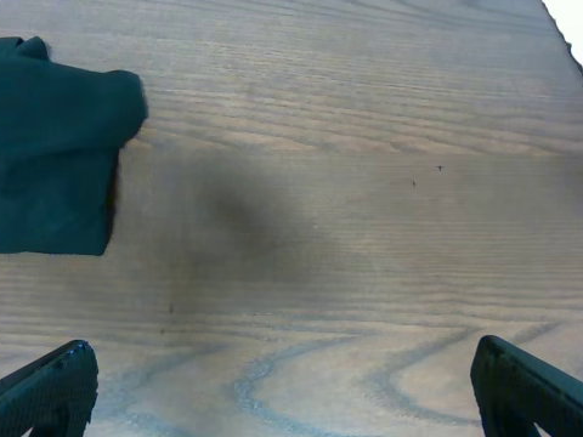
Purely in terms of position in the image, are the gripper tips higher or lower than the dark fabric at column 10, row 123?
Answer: lower
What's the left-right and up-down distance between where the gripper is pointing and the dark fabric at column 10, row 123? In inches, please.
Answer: 8.2 in left, 0.2 in up
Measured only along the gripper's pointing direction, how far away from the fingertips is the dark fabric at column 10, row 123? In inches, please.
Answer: 9.3 in
